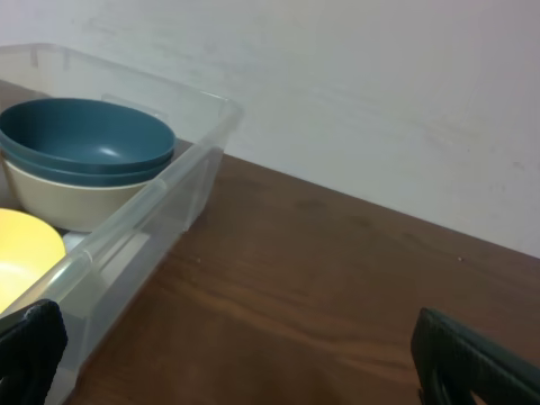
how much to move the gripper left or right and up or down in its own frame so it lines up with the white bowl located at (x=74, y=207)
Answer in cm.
14.1 cm left, 6.7 cm down

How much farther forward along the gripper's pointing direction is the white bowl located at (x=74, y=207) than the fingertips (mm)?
roughly 217 mm

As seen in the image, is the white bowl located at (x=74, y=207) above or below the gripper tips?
above

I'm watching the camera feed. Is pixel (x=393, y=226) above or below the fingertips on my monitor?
above

